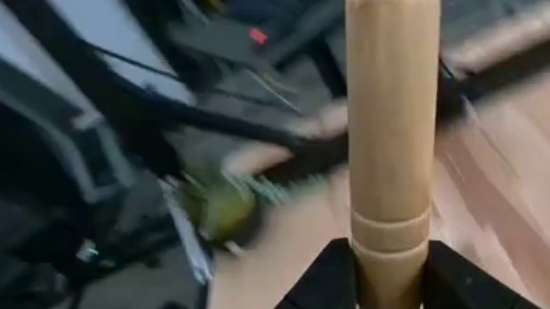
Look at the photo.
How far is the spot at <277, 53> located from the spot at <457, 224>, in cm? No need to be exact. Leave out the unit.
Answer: 64
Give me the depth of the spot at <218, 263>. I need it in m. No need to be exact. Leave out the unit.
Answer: 0.65
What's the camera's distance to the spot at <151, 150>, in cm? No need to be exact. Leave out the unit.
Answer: 65
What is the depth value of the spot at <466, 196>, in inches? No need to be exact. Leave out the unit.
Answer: 20
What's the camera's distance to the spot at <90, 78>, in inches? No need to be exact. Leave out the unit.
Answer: 24
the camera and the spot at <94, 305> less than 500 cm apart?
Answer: Yes.
